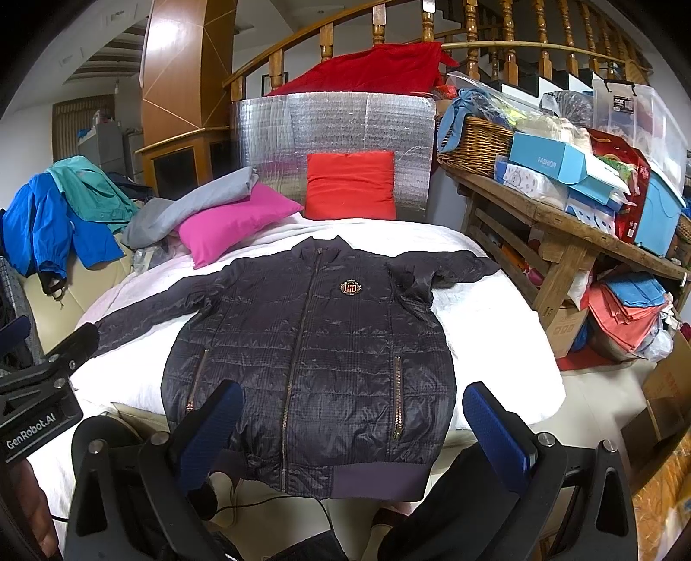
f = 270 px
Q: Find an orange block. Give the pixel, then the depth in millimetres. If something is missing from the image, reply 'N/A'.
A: N/A
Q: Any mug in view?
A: no
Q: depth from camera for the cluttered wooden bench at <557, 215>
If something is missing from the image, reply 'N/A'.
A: approx. 480 mm
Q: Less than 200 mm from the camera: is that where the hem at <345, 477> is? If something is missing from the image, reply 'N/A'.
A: no
